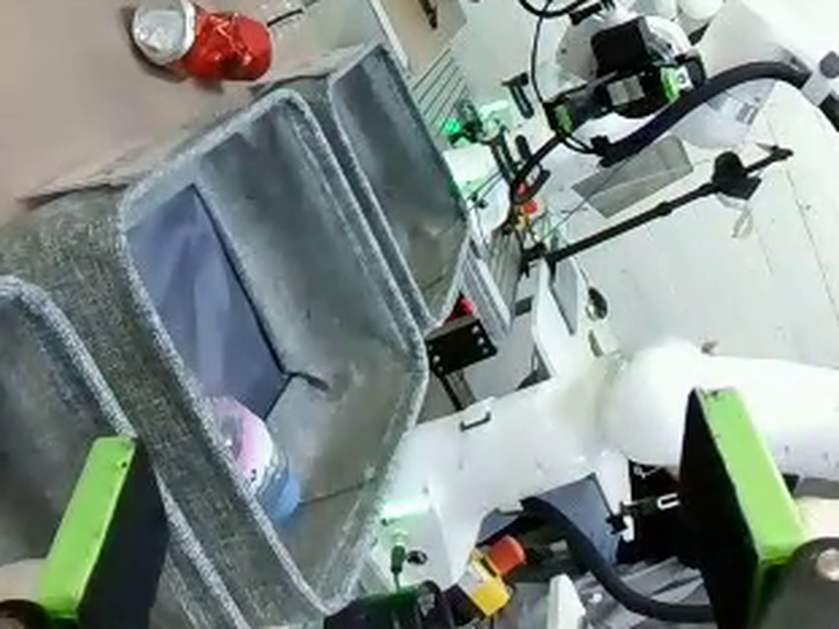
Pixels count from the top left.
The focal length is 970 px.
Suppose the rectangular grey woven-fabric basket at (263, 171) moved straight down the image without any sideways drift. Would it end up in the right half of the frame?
no
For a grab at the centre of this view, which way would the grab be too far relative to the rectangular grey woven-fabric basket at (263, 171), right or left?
right
